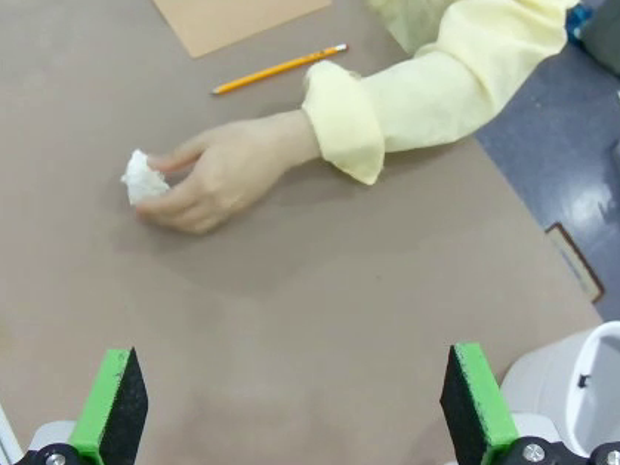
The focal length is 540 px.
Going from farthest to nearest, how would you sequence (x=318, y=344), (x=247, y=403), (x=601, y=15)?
1. (x=601, y=15)
2. (x=318, y=344)
3. (x=247, y=403)

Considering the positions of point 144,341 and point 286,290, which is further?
point 286,290

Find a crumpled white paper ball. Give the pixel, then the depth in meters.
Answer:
(142,176), 0.501 meters

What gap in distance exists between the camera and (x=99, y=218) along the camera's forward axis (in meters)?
0.516

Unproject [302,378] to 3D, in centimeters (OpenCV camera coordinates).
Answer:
(-0.7, 13.6, 49.1)

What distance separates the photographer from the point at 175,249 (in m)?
0.517

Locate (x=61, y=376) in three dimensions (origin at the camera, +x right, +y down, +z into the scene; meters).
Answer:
(-0.231, 0.137, 0.454)

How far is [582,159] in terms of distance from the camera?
179.3 centimetres

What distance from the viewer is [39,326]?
46.7cm

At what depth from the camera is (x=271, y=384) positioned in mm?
485

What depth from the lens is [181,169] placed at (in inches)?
21.15

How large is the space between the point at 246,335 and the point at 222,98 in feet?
0.872

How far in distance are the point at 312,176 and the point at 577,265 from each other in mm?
1169

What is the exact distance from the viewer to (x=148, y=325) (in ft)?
1.595

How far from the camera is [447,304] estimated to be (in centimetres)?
54.0

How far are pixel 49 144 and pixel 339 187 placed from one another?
0.322 meters

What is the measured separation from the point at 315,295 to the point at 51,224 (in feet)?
0.913

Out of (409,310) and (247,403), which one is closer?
(247,403)
